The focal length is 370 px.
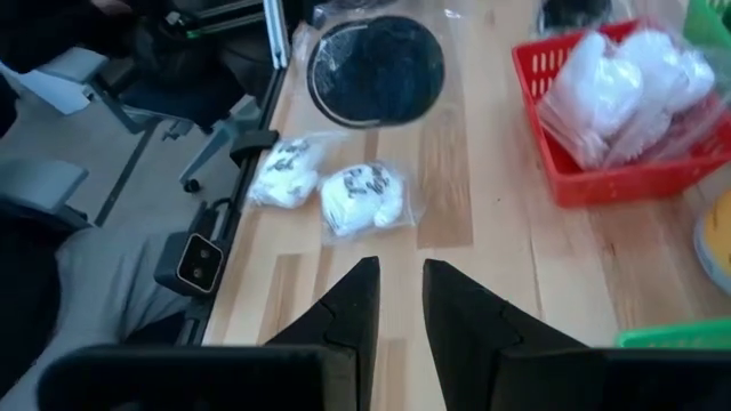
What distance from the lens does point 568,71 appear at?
29.5cm

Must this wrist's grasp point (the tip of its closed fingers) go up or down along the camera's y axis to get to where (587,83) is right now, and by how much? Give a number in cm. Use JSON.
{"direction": "up", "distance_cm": 11.1}

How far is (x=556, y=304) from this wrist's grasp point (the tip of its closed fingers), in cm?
19.9

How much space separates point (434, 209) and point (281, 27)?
361 mm

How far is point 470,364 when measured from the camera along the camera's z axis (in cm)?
7.0

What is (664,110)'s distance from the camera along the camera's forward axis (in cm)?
25.6

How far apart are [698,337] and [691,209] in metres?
0.125

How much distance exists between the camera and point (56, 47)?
3.208 ft

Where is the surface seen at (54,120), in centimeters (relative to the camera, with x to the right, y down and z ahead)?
(-213.3, -59.3, 251.9)

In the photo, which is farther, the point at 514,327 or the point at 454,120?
the point at 454,120

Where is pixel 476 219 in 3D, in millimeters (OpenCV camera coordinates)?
(93, 11, 310)

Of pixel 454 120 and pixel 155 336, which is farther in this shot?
pixel 155 336

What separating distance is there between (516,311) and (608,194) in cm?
25.0

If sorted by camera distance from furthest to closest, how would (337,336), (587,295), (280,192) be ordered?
(280,192), (587,295), (337,336)

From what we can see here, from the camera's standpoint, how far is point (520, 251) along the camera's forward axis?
285 millimetres

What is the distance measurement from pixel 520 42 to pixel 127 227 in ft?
6.092

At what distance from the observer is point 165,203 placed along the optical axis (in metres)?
1.734

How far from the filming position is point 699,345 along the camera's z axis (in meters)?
0.191

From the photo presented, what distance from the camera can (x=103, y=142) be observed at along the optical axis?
219.1 centimetres

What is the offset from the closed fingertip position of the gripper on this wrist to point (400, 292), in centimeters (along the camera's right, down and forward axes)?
(1.7, 5.0, 18.5)

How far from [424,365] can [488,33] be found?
0.375m

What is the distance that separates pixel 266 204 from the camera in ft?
1.267

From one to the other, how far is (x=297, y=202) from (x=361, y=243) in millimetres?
73

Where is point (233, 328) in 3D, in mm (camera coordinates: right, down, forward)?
(-114, 105, 319)

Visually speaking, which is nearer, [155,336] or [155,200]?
[155,336]

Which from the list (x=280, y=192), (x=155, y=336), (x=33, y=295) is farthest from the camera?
(x=155, y=336)

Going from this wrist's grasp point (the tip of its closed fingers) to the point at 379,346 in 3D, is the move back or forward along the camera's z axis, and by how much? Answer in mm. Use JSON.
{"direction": "forward", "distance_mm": 167}
